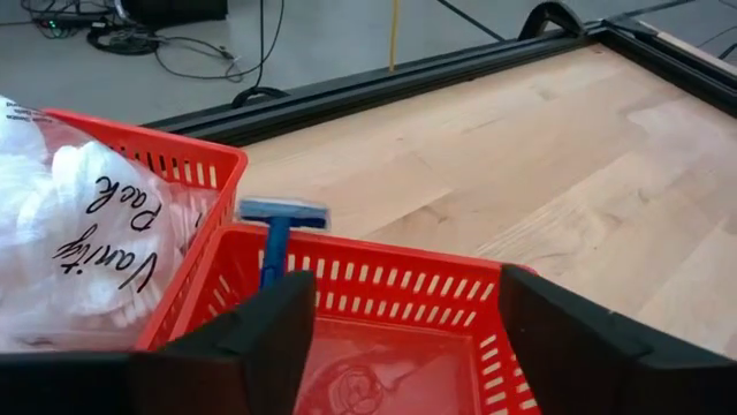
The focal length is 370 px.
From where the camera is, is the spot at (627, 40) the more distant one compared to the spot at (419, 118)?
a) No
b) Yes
b

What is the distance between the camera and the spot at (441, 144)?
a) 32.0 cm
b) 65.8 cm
a

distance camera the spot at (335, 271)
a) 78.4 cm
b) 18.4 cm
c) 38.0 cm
b

